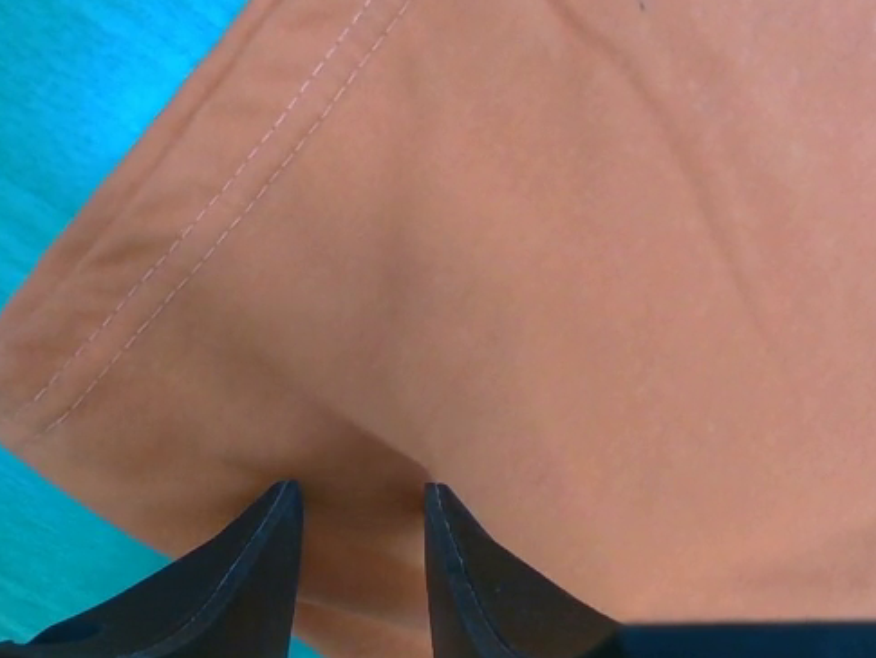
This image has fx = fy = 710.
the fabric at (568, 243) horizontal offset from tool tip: 1.7in to the right
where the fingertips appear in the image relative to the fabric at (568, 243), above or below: below
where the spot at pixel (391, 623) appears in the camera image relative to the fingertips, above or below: below
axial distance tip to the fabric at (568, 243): 1.6in
